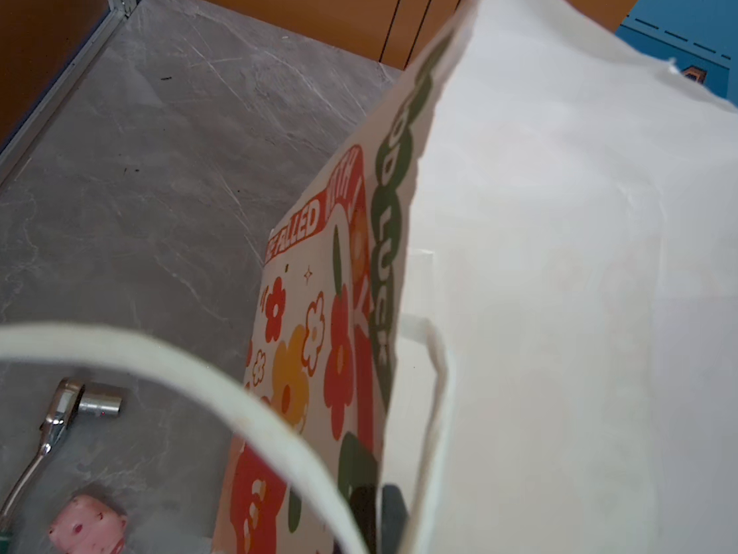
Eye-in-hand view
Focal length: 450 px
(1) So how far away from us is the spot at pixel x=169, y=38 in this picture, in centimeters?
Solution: 52.2
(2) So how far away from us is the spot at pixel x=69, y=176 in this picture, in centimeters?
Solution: 40.9
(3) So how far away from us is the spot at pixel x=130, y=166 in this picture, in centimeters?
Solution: 43.0
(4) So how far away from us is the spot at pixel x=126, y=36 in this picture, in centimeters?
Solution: 50.4
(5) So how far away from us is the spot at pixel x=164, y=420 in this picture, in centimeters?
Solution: 34.1
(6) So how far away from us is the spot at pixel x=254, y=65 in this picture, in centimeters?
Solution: 54.0
